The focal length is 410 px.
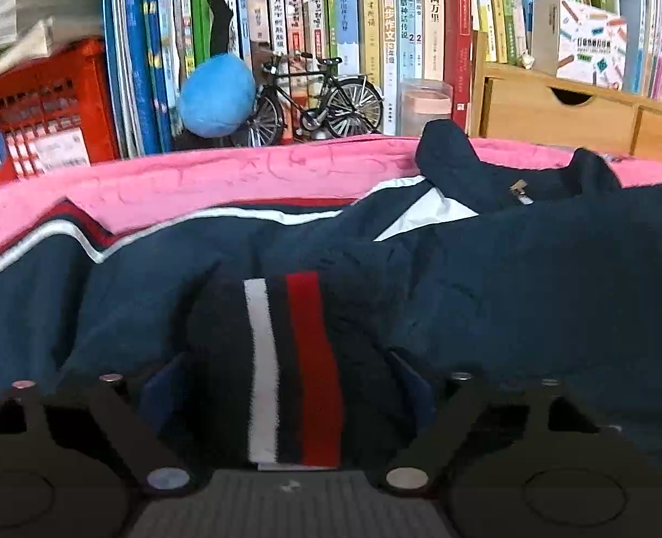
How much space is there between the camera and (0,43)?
0.208 metres

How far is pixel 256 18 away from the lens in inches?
13.13

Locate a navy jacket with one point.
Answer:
(536, 290)

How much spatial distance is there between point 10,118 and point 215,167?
232 millimetres

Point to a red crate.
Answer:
(19, 127)

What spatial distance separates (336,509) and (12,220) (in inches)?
14.44

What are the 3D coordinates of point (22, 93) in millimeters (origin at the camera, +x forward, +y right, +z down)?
(284, -293, -171)

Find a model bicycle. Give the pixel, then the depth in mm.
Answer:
(318, 99), 387 mm

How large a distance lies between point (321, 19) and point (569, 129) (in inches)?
11.74

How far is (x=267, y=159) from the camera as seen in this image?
1.133 feet

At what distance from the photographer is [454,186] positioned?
26.2cm

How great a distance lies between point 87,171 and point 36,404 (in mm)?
332

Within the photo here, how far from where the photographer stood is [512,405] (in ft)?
0.273

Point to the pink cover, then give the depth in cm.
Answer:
[193,181], 32.0 cm

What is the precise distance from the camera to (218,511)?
0.052m

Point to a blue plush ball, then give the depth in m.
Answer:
(218, 94), 0.315 m

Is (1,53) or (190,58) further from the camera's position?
(190,58)

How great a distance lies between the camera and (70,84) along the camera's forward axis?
0.291m

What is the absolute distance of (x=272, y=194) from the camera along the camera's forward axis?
30.7cm

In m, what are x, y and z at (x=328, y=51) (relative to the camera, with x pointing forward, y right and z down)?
(0.370, 0.002, -0.218)

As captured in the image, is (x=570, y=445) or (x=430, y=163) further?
(x=430, y=163)

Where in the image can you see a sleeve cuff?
[291, 366]

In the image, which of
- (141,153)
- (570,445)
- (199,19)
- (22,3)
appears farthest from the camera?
(141,153)
